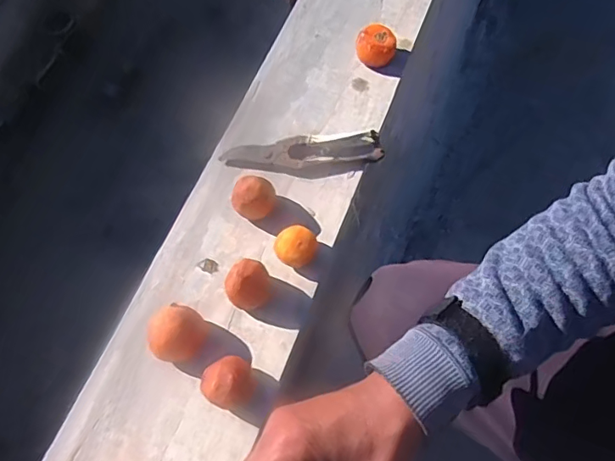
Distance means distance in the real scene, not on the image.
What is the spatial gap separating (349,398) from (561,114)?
91.8 cm

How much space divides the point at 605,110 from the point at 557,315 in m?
0.868

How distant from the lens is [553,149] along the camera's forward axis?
1003mm

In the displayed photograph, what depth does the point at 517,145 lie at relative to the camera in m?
1.002

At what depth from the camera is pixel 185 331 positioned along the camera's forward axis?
1.674 feet

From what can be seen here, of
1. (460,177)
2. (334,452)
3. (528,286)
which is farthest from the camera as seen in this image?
(460,177)

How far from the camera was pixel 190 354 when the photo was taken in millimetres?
523

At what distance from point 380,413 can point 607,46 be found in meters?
1.116

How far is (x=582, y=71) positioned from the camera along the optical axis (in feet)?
3.552

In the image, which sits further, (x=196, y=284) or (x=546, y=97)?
(x=546, y=97)

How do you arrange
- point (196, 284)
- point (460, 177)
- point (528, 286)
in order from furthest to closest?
1. point (460, 177)
2. point (196, 284)
3. point (528, 286)

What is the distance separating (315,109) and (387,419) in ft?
1.498

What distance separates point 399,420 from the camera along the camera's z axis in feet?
1.040

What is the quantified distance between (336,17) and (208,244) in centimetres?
39.1

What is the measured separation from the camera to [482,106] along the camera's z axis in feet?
3.320

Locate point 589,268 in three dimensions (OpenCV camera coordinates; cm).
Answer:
(19.4, 2.6, 35.2)

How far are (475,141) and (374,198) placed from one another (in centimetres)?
36.1

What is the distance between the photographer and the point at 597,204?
1.189 feet

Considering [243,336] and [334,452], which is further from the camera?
[243,336]

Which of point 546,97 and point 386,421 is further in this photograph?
point 546,97

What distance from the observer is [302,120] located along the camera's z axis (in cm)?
67.2

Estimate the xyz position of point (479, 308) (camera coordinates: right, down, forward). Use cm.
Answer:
(11.8, 5.3, 34.9)

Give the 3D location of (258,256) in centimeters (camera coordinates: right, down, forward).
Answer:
(-5.7, 3.0, 60.1)
